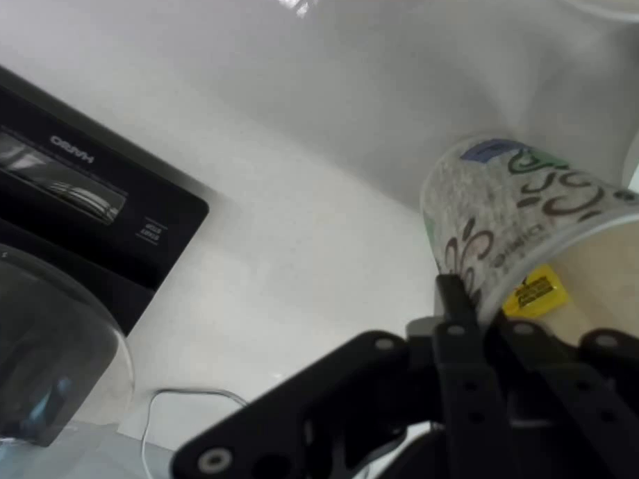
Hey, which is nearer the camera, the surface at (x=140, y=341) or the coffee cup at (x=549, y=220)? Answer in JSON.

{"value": "coffee cup at (x=549, y=220)"}

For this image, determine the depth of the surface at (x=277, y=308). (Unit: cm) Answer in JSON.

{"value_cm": 28.7}

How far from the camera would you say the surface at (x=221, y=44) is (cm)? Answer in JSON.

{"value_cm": 22.0}

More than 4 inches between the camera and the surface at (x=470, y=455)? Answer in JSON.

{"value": false}

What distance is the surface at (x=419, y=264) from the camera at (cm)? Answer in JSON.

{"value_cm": 27.2}

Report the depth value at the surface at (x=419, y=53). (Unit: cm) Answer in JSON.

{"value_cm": 21.8}

